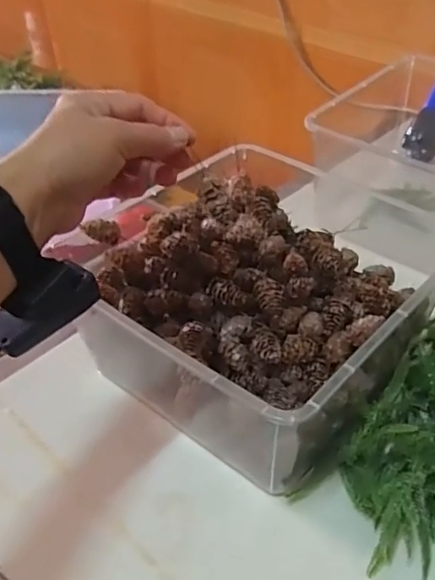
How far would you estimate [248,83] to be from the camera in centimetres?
143.8

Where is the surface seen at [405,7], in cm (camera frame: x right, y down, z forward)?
(34.8, -51.3, 106.8)

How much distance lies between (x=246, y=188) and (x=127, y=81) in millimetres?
1217

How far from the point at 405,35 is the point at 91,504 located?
3.336ft

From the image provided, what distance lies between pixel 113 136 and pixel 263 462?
0.264 m

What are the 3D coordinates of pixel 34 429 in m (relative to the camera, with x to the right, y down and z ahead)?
(-0.175, 0.135, 0.532)

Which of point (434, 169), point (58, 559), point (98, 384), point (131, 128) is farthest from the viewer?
point (434, 169)

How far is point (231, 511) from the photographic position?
45.7cm

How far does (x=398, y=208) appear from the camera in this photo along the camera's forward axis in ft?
2.604

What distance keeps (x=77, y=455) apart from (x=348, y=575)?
264mm

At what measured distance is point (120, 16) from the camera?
1.556 metres

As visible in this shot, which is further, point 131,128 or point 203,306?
point 203,306

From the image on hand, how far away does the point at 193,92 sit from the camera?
1504mm

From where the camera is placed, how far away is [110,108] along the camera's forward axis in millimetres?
396

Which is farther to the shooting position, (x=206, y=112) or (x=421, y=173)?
(x=206, y=112)

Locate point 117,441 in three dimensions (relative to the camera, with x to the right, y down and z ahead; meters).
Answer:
(-0.094, 0.144, 0.517)

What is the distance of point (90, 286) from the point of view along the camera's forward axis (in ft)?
1.193

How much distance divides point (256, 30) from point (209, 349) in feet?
3.662

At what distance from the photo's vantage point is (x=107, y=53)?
1.661m

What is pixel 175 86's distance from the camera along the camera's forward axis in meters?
1.526

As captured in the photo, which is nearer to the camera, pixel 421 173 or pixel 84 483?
pixel 84 483

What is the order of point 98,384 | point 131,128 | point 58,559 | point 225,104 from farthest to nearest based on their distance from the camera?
point 225,104 → point 98,384 → point 58,559 → point 131,128

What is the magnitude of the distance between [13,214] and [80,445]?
0.265 m
